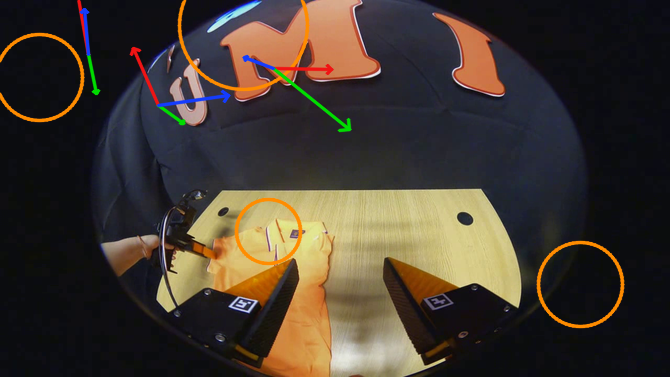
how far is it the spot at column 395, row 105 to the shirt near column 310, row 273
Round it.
43cm
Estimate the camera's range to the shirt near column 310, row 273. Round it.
30cm
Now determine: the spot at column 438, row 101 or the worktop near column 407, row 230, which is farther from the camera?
the worktop near column 407, row 230
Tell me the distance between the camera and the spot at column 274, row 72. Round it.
25cm
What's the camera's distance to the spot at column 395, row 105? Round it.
29cm
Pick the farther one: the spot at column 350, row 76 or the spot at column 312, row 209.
the spot at column 312, row 209
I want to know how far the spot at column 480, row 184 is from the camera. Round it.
40cm
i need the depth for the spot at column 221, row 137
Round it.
43cm
